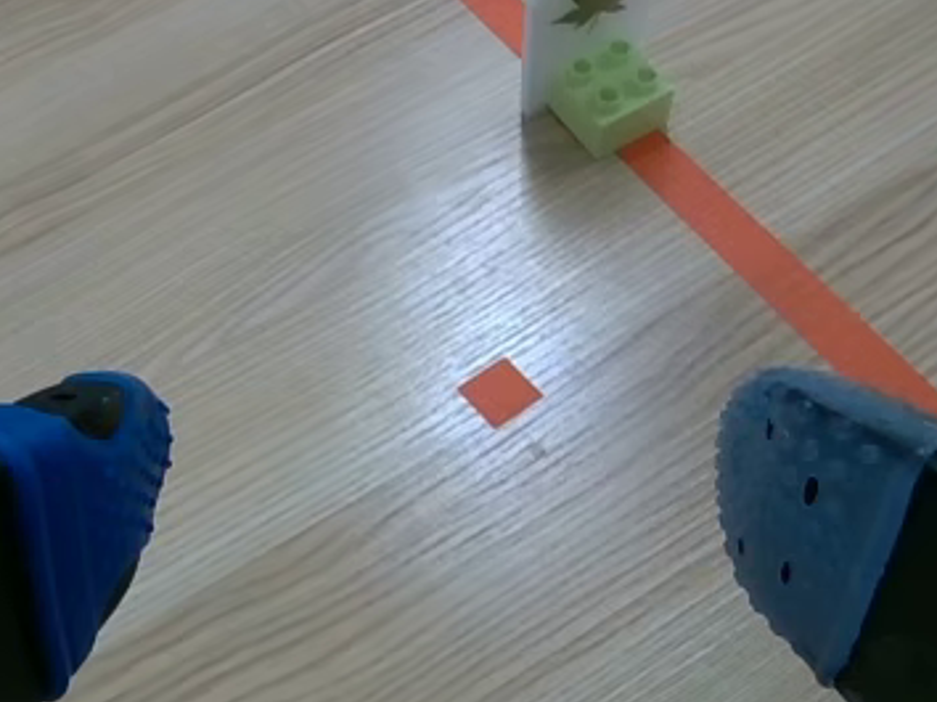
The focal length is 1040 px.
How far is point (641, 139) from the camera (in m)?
0.385
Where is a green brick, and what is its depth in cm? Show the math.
Pixel: (607, 96)
Endpoints: (575, 136), (651, 65)
Size in pixels = sqrt((651 - 575)^2 + (136 - 65)^2) = 104 px
Actual size ≈ 3.6 cm
Depth = focal length * actual size / size in pixels = 1040 * 3.6 / 104 = 36.0 cm
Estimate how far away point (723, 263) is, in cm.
35.4
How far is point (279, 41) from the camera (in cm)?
43.5
